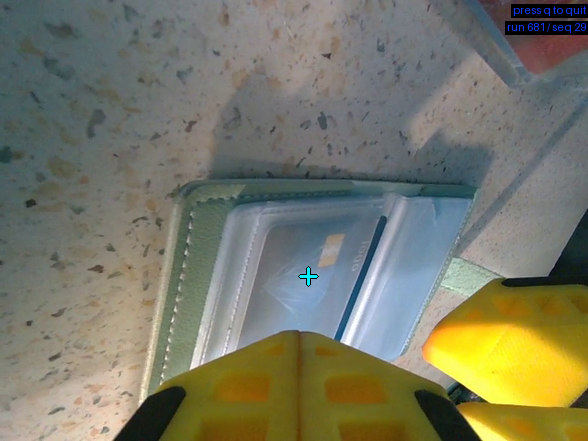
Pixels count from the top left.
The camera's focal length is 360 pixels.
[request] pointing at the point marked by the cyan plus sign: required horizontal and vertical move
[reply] Right by 0.3 cm; up by 1.0 cm
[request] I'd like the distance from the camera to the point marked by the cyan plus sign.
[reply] 10.5 cm
